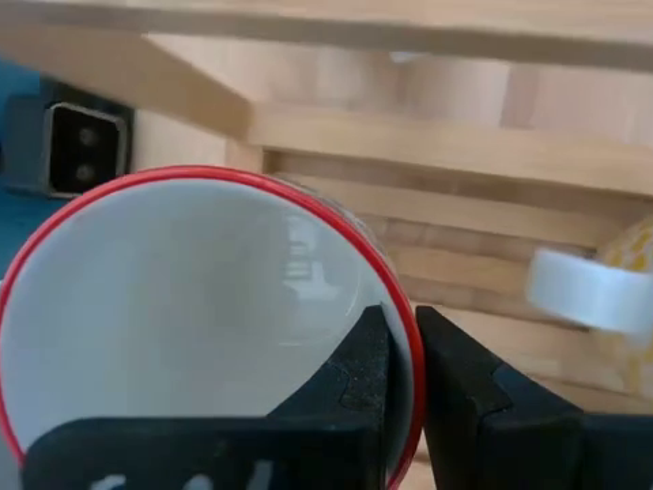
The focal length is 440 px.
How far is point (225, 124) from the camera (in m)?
0.180
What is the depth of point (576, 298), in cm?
11.6
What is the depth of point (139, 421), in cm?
3.6
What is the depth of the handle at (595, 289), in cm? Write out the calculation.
Actual size ≈ 1.6 cm
Edge pixels: (588, 325), (601, 264)
Size in the image = √((601 − 588)² + (325 − 264)²) = 62 px
Distance = focal length × actual size / size in the image = 440 × 1.6 / 62 = 11.4 cm
